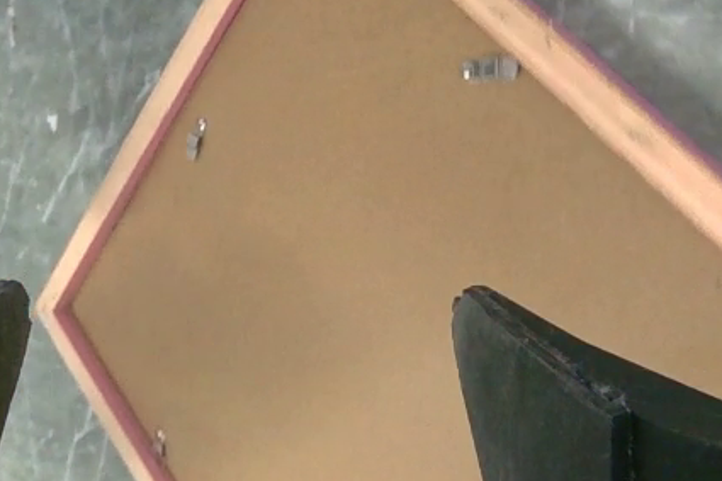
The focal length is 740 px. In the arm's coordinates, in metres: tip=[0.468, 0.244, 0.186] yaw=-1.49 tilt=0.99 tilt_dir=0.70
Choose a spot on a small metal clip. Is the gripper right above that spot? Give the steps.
Small metal clip: at (491, 68)
Going straight down, the gripper lands at: (557, 215)
Offset right in the picture ≈ -0.025 m
Offset up in the picture ≈ 0.054 m
Picture right, in the arm's axes = (cos(yaw), sin(yaw)) = (cos(-1.49), sin(-1.49)) = (0.081, -0.997)
Picture up, in the arm's axes = (-sin(yaw), cos(yaw)) = (0.997, 0.081)
Move = offset right * picture right + offset up * picture up = -0.025 * (0.081, -0.997) + 0.054 * (0.997, 0.081) = (0.052, 0.029) m
New position = tip + move = (0.468, 0.244) + (0.052, 0.029) = (0.520, 0.273) m
Length of the move = sqrt(0.052^2 + 0.029^2) = 0.060 m
Lined up (within 0.02 m)? 0.060 >= 0.02, so no
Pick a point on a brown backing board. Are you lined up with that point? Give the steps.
Brown backing board: at (391, 182)
Going straight down, the gripper lands at: (557, 215)
Offset right in the picture ≈ -0.067 m
Offset up in the picture ≈ 0.009 m
Picture right, in the arm's axes = (cos(yaw), sin(yaw)) = (cos(-1.49), sin(-1.49)) = (0.081, -0.997)
Picture up, in the arm's axes = (-sin(yaw), cos(yaw)) = (0.997, 0.081)
Move = offset right * picture right + offset up * picture up = -0.067 * (0.081, -0.997) + 0.009 * (0.997, 0.081) = (0.004, 0.068) m
New position = tip + move = (0.468, 0.244) + (0.004, 0.068) = (0.472, 0.312) m
Length of the move = sqrt(0.004^2 + 0.068^2) = 0.068 m
Lined up (within 0.02 m)? 0.068 >= 0.02, so no
